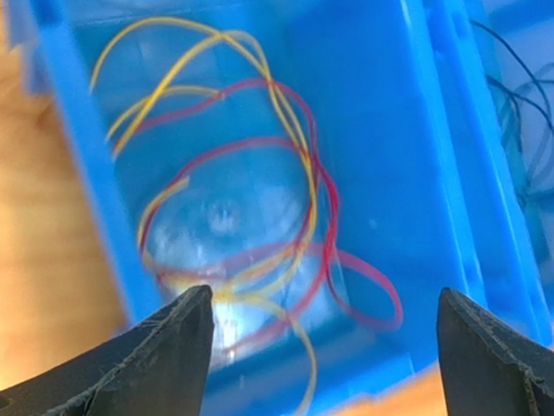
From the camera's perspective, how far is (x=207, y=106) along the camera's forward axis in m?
0.311

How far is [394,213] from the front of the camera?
0.279 m

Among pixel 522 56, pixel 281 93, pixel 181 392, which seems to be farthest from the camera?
pixel 522 56

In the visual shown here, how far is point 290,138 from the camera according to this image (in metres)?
0.328

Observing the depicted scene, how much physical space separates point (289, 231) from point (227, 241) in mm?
38

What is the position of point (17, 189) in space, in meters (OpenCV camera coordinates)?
(-0.123, -0.008, 0.278)

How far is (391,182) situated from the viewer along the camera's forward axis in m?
0.274

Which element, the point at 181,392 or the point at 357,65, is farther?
the point at 357,65

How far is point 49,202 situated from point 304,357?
0.160m

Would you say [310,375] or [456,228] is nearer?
[456,228]

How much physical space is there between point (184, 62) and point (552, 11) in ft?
0.750

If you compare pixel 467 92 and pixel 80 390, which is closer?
pixel 80 390

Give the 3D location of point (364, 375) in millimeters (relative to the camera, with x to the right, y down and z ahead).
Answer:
(47, 89, 291)

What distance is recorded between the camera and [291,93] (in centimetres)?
32.5

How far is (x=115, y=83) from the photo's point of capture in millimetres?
293

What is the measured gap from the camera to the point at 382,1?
0.241 m

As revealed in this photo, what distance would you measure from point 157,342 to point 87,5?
0.711 ft

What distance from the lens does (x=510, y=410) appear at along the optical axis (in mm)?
84

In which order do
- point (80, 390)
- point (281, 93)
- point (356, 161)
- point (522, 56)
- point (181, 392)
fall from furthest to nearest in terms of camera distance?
point (522, 56), point (281, 93), point (356, 161), point (181, 392), point (80, 390)

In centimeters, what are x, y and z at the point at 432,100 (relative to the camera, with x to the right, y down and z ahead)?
(6.8, -4.6, 23.9)

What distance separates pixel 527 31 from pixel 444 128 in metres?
0.170

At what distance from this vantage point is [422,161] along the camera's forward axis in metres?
0.249

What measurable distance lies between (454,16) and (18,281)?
0.778 ft
